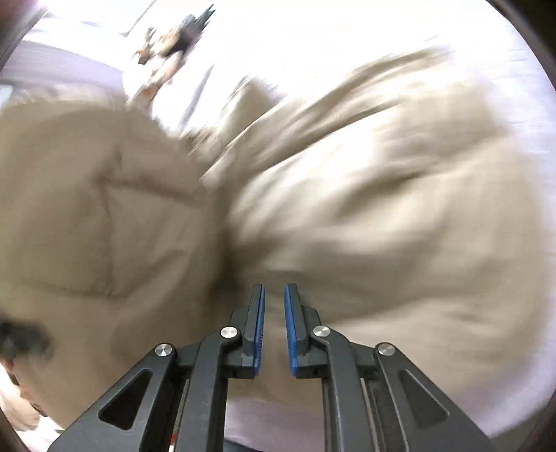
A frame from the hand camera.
camera to the jacket at [382, 226] distance pls
I need it in centimetres. Round it.
Answer:
Close to 12 cm.
What's the as-the-crow-flies distance from the spot at pixel [158, 102] to the jacket at [382, 226] (centimetres)? Round it.
Answer:
Looks like 88 cm.
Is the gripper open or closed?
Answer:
Slightly open
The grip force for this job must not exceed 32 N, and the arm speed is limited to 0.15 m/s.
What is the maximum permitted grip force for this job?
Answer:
The maximum permitted grip force is 32 N.
State how much farther from the camera the spot at pixel [428, 327] is than the spot at pixel [158, 351]. I need it in centimetres. Round it.
Answer:
Around 4 cm, I think.
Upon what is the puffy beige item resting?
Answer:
The puffy beige item is resting on a pale, whitish-lavender surface.
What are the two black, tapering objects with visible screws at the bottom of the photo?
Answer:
The fingers of a gripper
